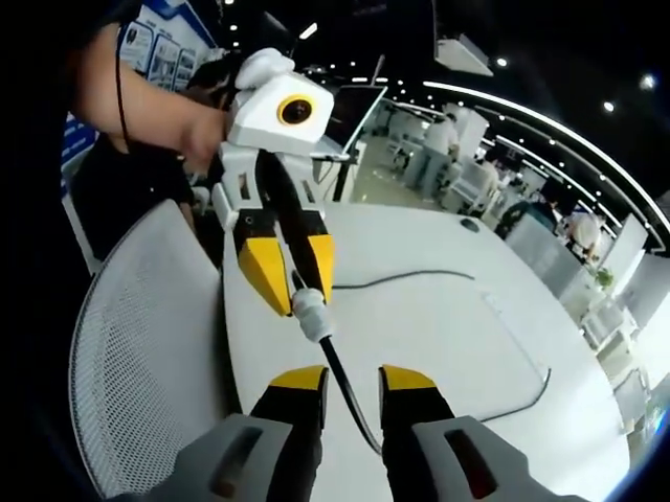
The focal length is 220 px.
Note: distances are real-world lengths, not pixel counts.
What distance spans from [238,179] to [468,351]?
0.443 meters

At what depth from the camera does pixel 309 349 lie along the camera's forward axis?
0.288 meters

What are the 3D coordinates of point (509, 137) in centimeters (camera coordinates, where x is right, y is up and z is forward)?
(385.1, 288.7, 350.8)

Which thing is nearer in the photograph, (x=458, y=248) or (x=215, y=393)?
(x=215, y=393)

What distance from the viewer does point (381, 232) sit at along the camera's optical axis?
23.54 inches

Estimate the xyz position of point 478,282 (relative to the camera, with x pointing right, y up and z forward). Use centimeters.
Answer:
(38.3, -6.4, 54.9)

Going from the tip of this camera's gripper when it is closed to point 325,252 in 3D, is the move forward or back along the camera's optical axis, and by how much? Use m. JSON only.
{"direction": "forward", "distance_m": 0.026}

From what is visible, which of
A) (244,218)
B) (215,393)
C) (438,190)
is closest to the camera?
(244,218)

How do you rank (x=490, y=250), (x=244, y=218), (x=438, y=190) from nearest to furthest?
(x=244, y=218)
(x=490, y=250)
(x=438, y=190)

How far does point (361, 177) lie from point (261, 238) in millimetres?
3531

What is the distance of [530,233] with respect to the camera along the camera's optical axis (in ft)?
2.748

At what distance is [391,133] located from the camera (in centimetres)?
484.5

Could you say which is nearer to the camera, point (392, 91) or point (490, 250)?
point (490, 250)

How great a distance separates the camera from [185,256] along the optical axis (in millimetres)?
258

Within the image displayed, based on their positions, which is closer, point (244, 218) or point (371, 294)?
point (244, 218)

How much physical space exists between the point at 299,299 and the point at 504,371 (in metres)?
0.451

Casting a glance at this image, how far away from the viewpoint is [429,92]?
3.928m

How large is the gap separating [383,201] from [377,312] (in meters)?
2.707

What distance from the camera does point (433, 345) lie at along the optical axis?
346mm

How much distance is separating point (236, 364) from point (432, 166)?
3.740 meters

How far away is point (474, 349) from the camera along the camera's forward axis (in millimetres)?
357

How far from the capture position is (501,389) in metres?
0.288

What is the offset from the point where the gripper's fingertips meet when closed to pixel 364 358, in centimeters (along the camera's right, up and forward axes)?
(2.5, -8.1, 17.5)

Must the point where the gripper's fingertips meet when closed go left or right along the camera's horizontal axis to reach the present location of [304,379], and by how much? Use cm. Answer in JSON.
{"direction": "left", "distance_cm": 2.2}

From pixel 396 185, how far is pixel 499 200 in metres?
2.143

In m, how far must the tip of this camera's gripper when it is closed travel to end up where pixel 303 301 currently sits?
0.047

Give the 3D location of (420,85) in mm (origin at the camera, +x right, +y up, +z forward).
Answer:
(1788, 4164, 3802)
